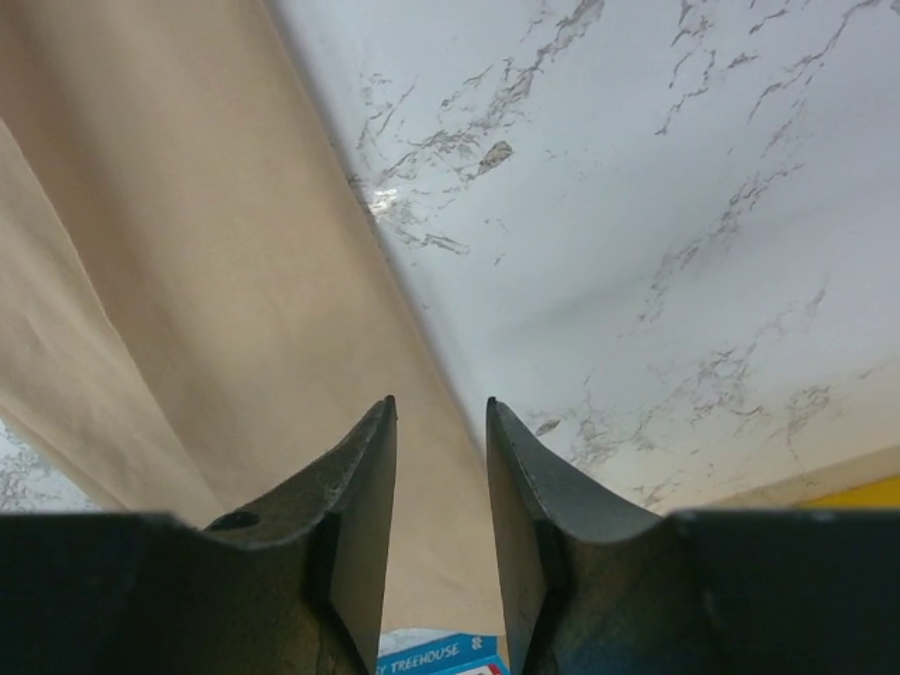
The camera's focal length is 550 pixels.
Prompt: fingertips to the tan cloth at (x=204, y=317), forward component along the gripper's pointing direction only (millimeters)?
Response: 84

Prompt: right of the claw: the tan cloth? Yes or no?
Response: No.

